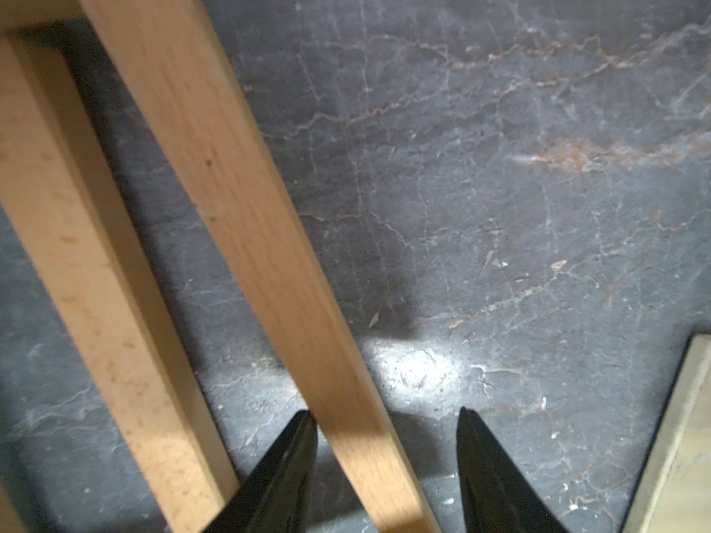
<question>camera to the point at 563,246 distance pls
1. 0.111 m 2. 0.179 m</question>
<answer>1</answer>
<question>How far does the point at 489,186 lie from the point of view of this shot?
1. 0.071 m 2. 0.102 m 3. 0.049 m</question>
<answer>2</answer>
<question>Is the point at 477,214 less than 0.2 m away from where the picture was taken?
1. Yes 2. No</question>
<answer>1</answer>
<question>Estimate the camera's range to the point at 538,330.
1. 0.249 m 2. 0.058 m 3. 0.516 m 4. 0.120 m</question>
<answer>4</answer>
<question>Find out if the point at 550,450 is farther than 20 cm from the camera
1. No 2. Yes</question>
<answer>1</answer>
